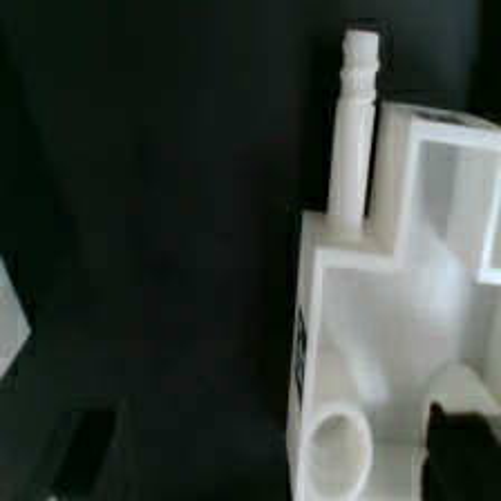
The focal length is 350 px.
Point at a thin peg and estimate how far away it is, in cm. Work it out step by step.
Location: (358, 124)
Opposite edges: (333, 132), (371, 136)
Apparent size = sqrt((371 - 333)**2 + (136 - 132)**2) = 38 px
Real size ~ 1.5 cm
Depth = focal length * real size / apparent size = 350 * 1.5 / 38 = 13.8 cm
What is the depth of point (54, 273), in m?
0.17
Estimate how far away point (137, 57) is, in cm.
14.9
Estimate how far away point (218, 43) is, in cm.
14.9
